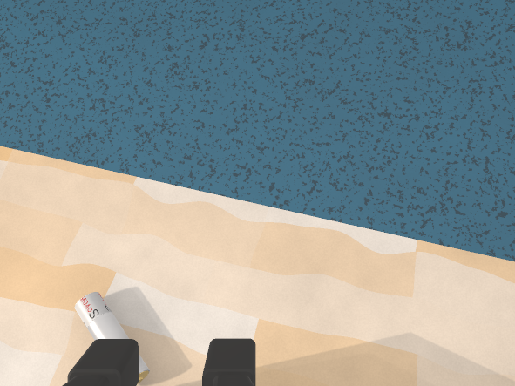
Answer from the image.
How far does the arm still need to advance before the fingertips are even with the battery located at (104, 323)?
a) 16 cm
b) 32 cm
a) 16 cm

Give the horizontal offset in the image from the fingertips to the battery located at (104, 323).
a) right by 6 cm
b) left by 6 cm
b) left by 6 cm

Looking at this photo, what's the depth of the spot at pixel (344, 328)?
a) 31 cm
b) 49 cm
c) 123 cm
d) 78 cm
a) 31 cm

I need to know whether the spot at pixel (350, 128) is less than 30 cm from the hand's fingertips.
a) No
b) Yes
b) Yes

